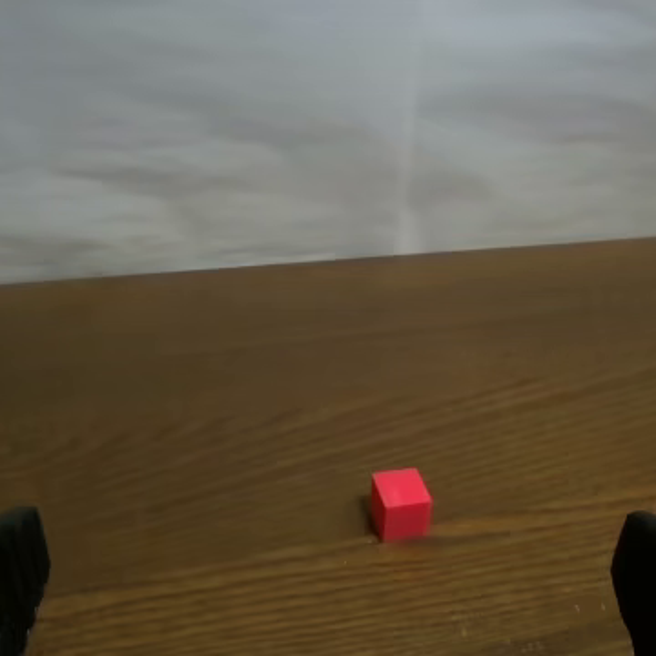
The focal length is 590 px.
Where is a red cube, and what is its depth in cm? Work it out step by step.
Position in the image: (401, 502)
Edges: (401, 471), (401, 538)
Size in pixels = 538 - 471 = 67 px
Physical size ≈ 3.6 cm
Depth = focal length * physical size / size in pixels = 590 * 3.6 / 67 = 31.7 cm
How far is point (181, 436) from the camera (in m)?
0.393
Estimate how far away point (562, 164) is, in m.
0.674
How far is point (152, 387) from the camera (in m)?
0.439
